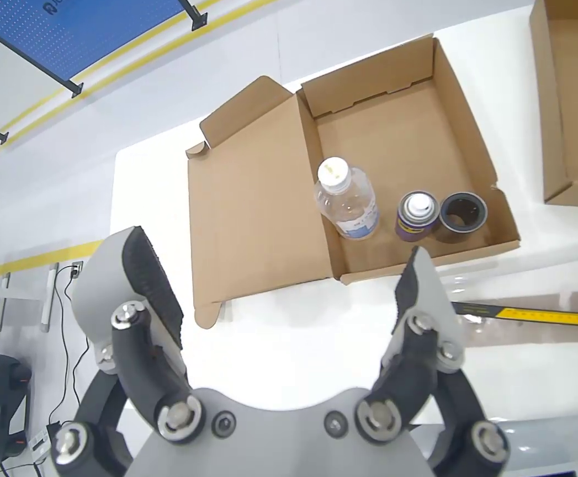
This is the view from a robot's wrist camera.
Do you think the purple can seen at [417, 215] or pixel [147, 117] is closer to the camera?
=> the purple can seen at [417, 215]
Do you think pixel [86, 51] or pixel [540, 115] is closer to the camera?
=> pixel [540, 115]
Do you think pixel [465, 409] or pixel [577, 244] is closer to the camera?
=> pixel [465, 409]
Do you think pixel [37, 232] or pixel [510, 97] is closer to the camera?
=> pixel [510, 97]
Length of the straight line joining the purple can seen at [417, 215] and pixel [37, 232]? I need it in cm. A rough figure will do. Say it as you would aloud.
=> two hundred ninety-one centimetres
